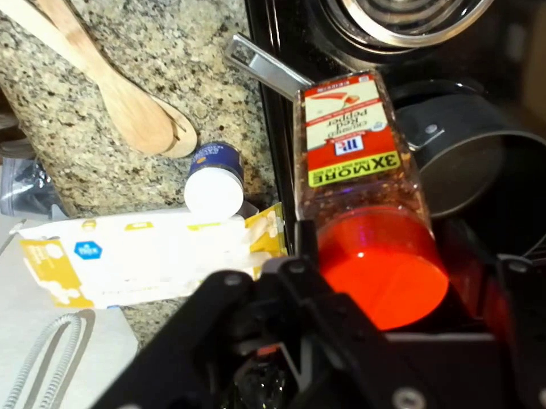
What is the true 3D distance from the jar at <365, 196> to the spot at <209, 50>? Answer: 35.2 cm
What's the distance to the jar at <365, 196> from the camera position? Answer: 17.6 cm
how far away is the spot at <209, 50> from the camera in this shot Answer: 46.7 cm
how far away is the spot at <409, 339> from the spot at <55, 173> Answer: 54.5 cm
